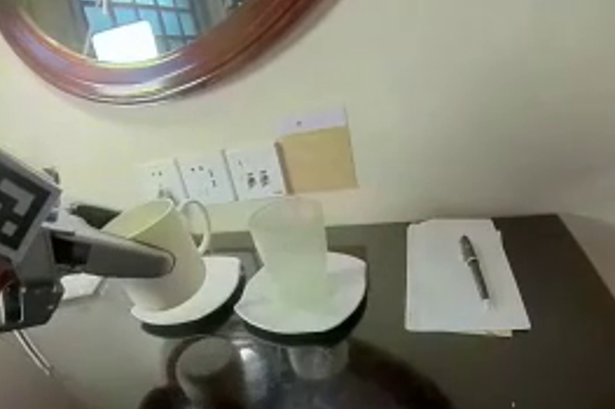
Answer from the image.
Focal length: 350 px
At full length, the cup located at column 300, row 241 measures close to 113 mm.
The true width of the cup located at column 300, row 241 is 66 mm.
In this photo, of the pen located at column 466, row 246 and the cup located at column 300, row 241, the more distant one is the pen.
